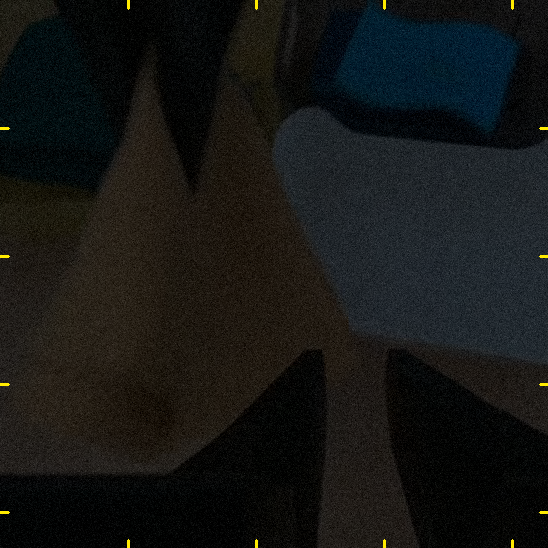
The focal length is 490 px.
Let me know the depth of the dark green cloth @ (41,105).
0.335 m
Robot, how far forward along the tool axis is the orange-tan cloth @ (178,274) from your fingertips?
0.039 m
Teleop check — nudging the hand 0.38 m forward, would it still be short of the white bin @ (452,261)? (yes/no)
No
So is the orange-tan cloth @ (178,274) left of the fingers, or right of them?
Left
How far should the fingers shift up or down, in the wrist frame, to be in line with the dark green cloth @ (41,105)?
Up by 0.052 m
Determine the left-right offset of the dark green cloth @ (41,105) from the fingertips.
Left by 0.190 m
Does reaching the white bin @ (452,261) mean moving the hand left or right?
Right
